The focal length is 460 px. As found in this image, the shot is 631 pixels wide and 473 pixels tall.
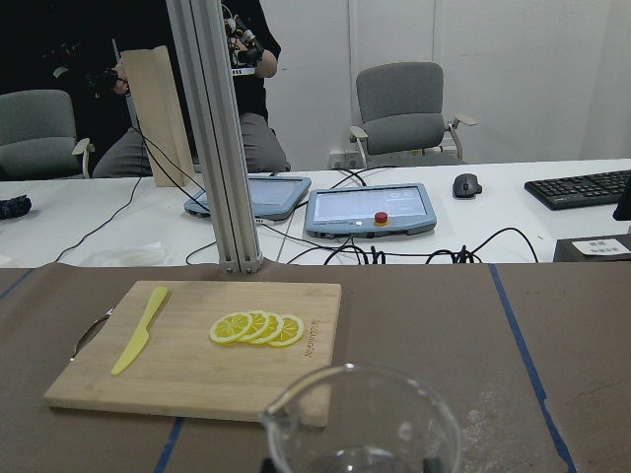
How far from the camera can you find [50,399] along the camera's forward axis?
20.91 inches

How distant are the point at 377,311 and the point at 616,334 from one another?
11.81 inches

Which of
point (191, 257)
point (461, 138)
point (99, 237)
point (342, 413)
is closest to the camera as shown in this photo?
point (342, 413)

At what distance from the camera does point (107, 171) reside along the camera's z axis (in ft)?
5.09

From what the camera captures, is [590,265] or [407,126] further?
[407,126]

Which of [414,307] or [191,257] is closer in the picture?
[414,307]

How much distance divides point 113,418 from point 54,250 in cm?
72.4

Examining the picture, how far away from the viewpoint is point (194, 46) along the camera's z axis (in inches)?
22.88

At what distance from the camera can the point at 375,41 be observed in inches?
91.95

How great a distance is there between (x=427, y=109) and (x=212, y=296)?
75.20 inches

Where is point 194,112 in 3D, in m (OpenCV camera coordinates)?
(-0.167, -0.167, 0.624)

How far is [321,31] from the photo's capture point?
2.33 metres

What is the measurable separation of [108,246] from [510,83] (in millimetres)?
2144

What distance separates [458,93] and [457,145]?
351mm

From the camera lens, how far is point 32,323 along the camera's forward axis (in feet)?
2.25

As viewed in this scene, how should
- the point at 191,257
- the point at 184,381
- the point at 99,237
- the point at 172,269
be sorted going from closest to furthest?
the point at 184,381, the point at 172,269, the point at 191,257, the point at 99,237

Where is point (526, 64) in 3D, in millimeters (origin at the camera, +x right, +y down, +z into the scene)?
(1076, -873, 2329)

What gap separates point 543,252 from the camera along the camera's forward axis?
0.93 m

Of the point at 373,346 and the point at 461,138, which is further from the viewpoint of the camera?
the point at 461,138

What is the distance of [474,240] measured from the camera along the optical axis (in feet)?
3.22

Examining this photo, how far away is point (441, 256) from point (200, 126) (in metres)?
0.52

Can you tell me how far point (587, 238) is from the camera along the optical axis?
2.719 ft

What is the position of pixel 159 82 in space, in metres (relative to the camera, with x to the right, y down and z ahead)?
(-0.432, -0.420, 1.251)
